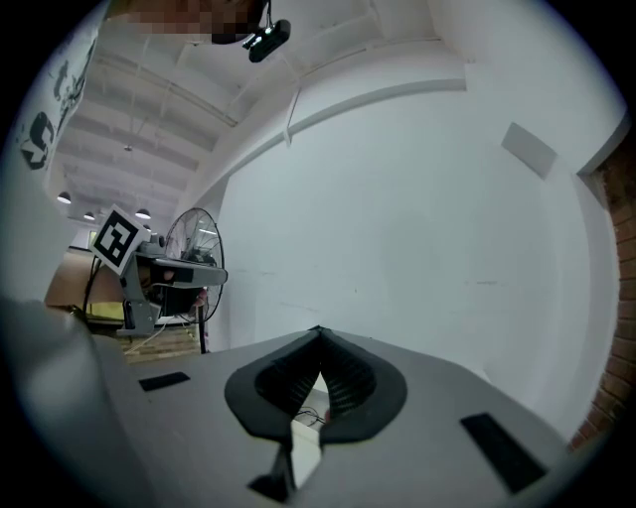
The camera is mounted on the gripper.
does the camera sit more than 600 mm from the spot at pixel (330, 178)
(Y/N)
Y

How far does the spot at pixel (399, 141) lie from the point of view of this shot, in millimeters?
572 mm, roughly.

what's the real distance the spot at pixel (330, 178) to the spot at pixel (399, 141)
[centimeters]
~39.7 cm

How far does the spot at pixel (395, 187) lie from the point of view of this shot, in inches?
Roughly 22.3 in from the viewpoint.

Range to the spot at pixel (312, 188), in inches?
Around 31.6 in.

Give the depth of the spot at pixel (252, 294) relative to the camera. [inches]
Roughly 36.9 in.

